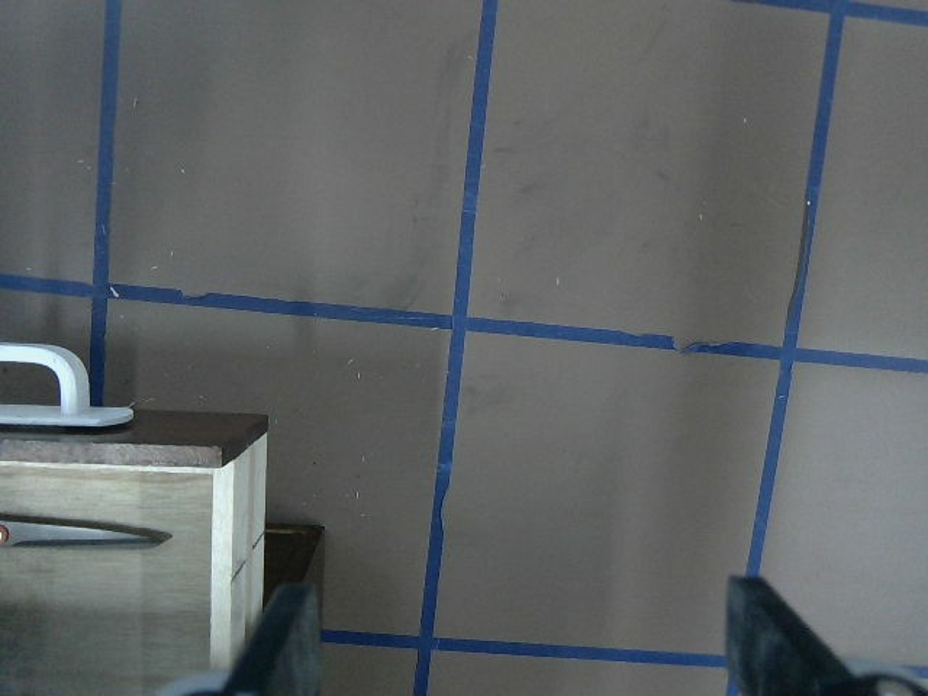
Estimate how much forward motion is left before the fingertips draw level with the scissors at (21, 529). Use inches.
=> 7.0
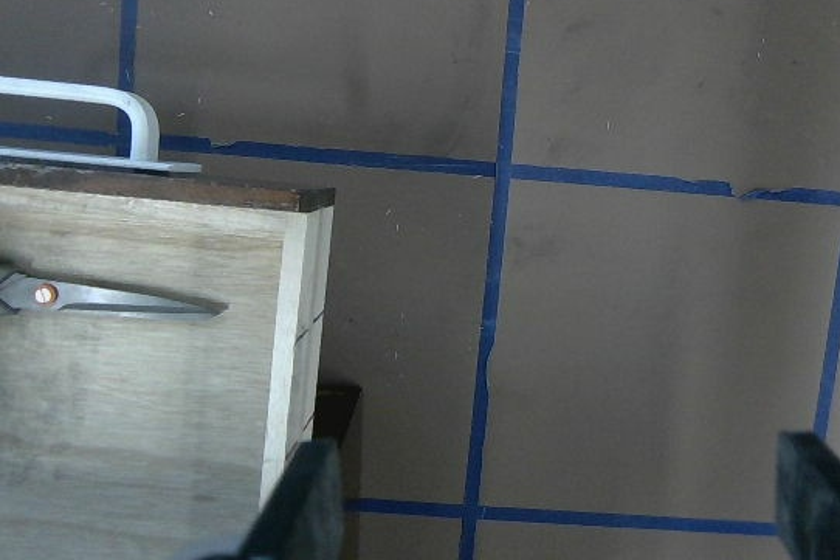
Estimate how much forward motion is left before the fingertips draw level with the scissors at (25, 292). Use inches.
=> 7.1
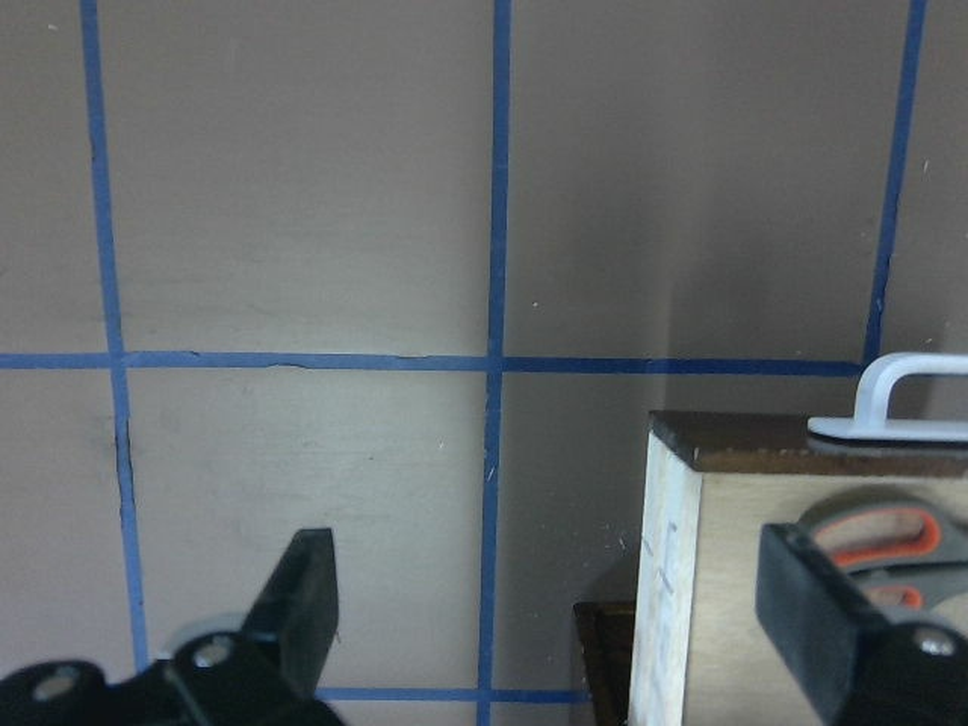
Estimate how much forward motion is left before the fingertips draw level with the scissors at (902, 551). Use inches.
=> 6.5
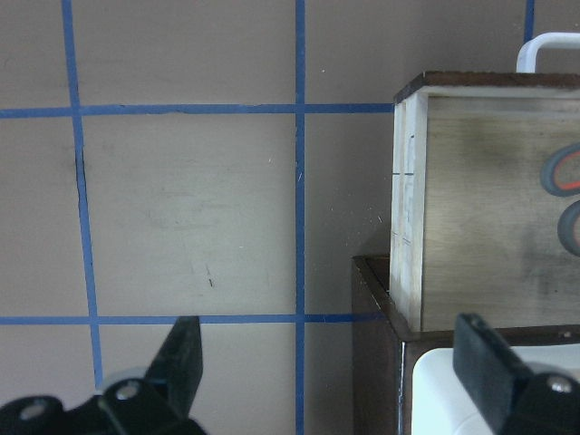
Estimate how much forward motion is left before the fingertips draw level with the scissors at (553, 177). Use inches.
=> 7.6
